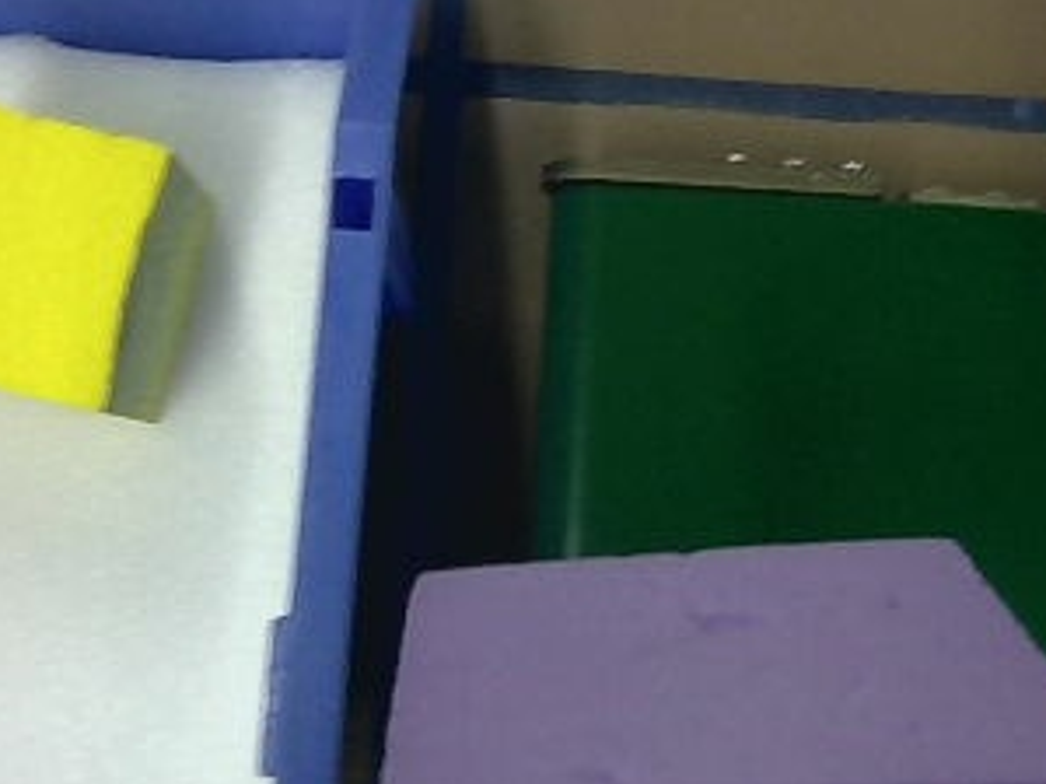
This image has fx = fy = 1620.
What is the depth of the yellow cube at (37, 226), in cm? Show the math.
Real size ≈ 5.9 cm
Edge pixels: (0, 386), (61, 124)
Size in the image = sqrt((61 - 0)^2 + (386 - 124)^2) = 269 px
Distance from the camera = focal length * real size / size in the image = 1620 * 5.9 / 269 = 35.5 cm
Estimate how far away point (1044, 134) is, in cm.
46.5
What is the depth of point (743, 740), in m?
0.134
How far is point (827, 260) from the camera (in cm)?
38.7
